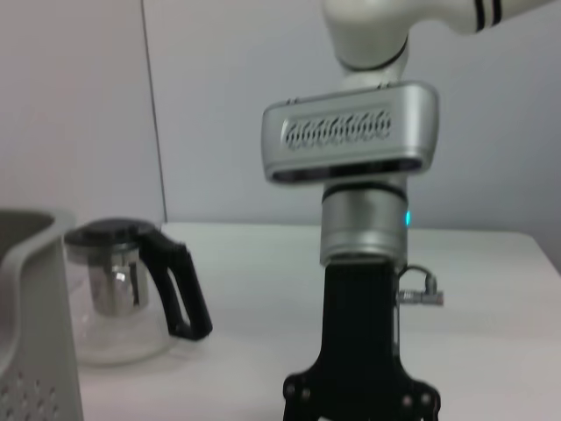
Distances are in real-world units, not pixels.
- So how far is the spot at column 525, row 50 from the spot at column 180, row 301? Tell me briefly.
- Looks like 58.2 centimetres.
- So how far is the spot at column 531, row 80 from the spot at column 379, row 272? Tell me briefly.
- Looks like 58.4 centimetres.
- So how far is the spot at column 491, row 319 from the spot at column 64, row 192? Tell me briefly.
- Looks like 49.8 centimetres.
